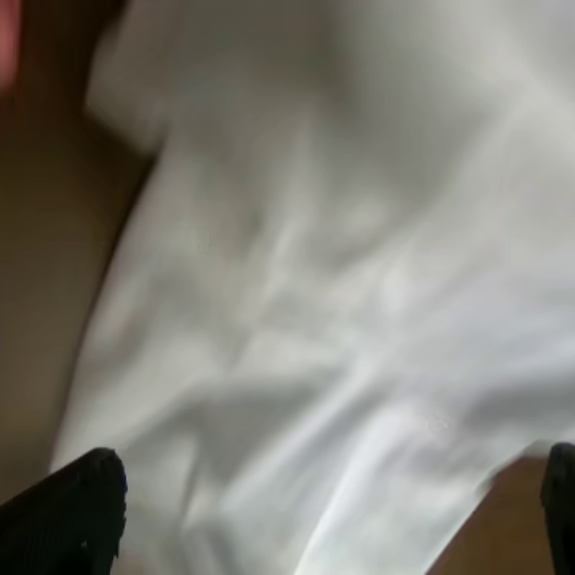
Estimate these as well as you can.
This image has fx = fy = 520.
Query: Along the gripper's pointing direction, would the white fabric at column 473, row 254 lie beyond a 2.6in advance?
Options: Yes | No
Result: Yes
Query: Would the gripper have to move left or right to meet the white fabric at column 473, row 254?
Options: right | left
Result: right
